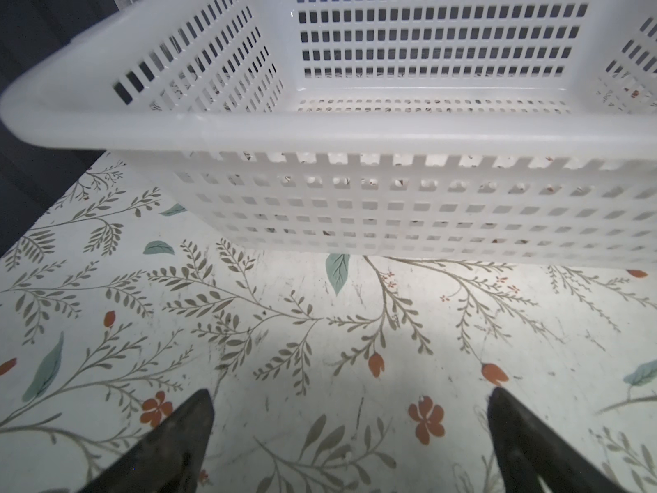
Give me the depth of the white basket at (339,132). Give it in inches. Answer: It's about 3.0 inches away.
Tell me the distance from the viewpoint to the spot at pixel (91,41). Give it in inches. Answer: Approximately 5.1 inches.
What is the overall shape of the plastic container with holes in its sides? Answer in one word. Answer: Rectangular
The spot at pixel (388,355) is less than 8 inches from camera, true? Return a boolean. Answer: True
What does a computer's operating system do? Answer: It manages the computer's hardware and lets other programs run.
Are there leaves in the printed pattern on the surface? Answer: Yes, the surface is printed with leaves.
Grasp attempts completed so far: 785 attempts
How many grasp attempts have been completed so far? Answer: 785 attempts
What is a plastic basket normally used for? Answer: Holding and storing items
